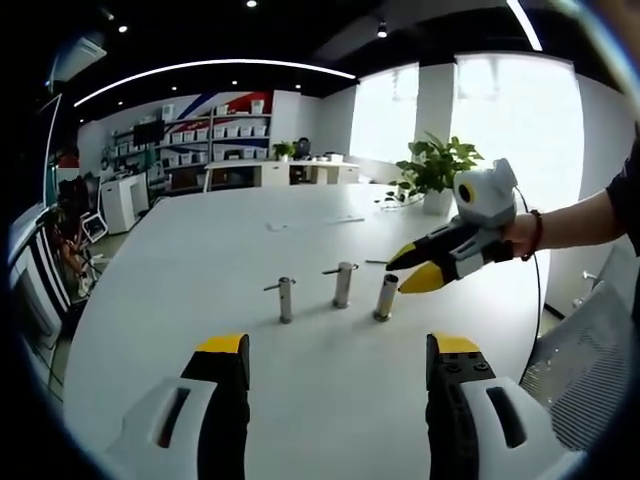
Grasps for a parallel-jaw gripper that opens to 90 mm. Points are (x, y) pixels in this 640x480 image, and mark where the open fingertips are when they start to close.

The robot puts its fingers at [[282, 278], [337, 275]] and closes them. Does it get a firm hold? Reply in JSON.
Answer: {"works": false, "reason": "slips"}

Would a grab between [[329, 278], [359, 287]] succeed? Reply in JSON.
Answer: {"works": true}

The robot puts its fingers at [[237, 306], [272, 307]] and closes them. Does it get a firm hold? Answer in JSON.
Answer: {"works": false, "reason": "finger_hits_object"}

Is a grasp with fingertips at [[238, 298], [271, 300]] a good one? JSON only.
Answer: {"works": false, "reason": "finger_hits_object"}

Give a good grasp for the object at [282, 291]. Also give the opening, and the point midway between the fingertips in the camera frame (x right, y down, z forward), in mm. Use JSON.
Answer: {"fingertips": [[268, 300], [300, 299]], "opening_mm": 40, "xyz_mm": [-60, 69, 248]}

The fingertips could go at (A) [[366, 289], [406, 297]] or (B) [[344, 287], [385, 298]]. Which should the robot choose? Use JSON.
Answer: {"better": "A", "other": "finger_hits_object"}

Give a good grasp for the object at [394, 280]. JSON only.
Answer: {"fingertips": [[377, 283], [396, 312]]}

